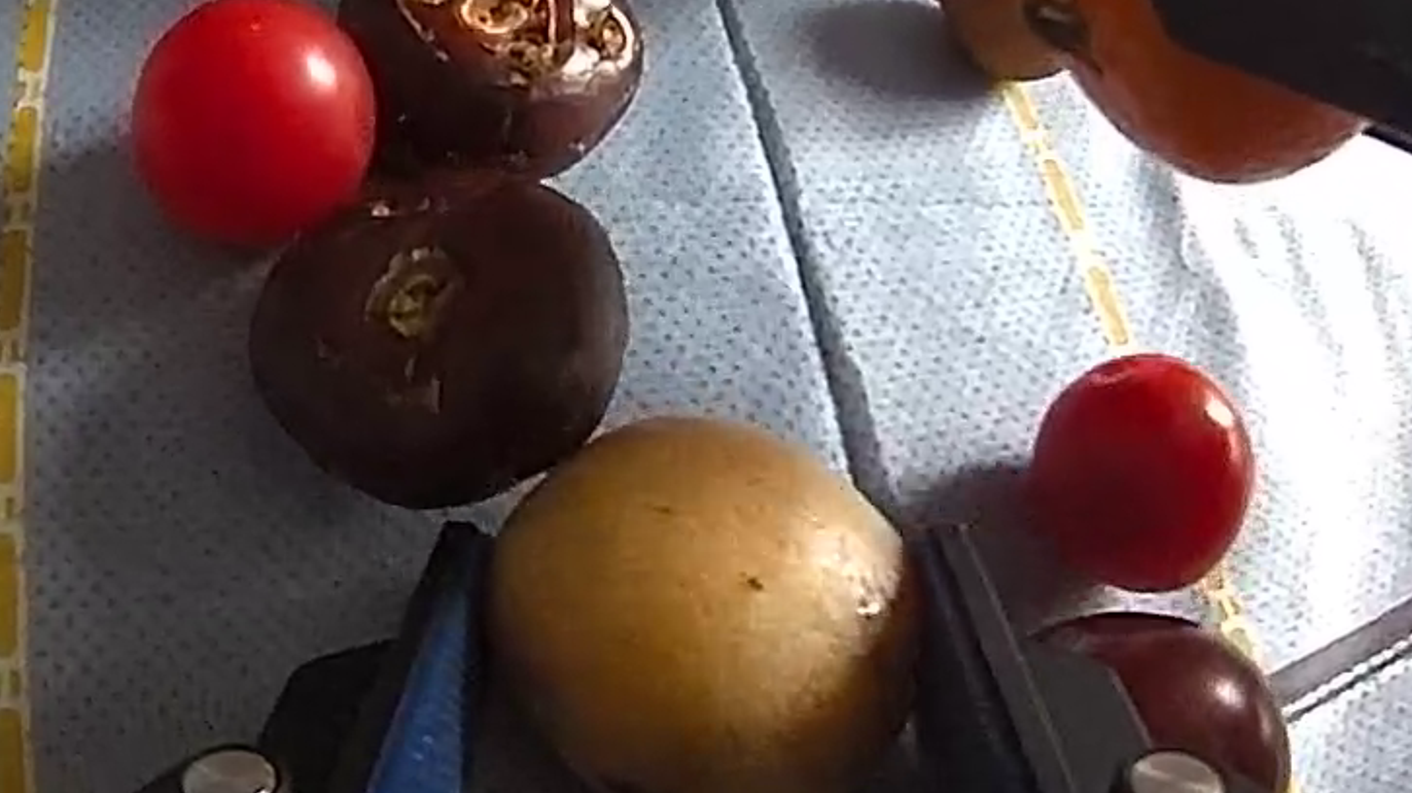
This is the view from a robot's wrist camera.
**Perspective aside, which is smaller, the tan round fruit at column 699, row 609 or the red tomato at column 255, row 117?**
The red tomato.

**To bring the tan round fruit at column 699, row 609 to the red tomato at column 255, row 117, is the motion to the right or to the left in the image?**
Left.

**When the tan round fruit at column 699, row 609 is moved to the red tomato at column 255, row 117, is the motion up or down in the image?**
Up.

